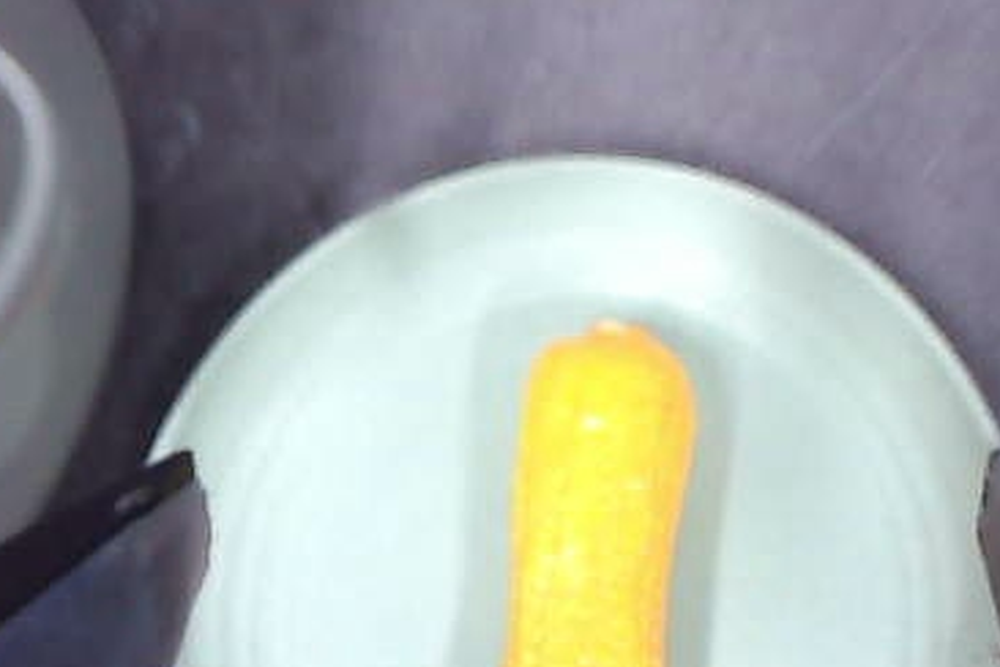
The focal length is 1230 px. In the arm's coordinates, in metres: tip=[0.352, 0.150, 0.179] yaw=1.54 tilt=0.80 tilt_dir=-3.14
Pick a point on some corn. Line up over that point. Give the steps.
Corn: at (607, 438)
Spot straight below the gripper: (610, 637)
Gap right in the image ≈ 0.000 m
Gap up in the image ≈ 0.040 m
Image right, in the arm's axes = (cos(yaw), sin(yaw)) = (cos(1.54), sin(1.54)) = (0.031, 1.000)
Image up, in the arm's axes = (-sin(yaw), cos(yaw)) = (-1.000, 0.031)
Move = gap right * image right + gap up * image up = 0.000 * (0.031, 1.000) + 0.040 * (-1.000, 0.031) = (-0.040, 0.001) m
New position = tip + move = (0.352, 0.150) + (-0.040, 0.001) = (0.312, 0.151) m
Distance to move = sqrt((-0.040)^2 + 0.001^2) = 0.040 m
Already lined up (within 0.02 m)? 0.040 >= 0.02, so no
